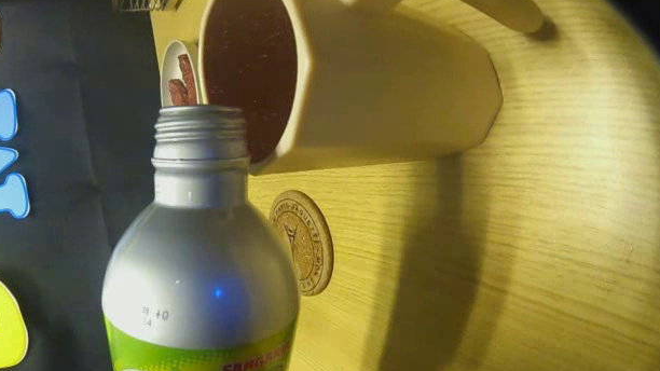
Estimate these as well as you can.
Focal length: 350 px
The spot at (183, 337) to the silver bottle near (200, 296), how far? approximately 1.3 cm
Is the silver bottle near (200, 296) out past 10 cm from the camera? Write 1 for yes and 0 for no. 0
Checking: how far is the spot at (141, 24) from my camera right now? approximately 67.0 cm
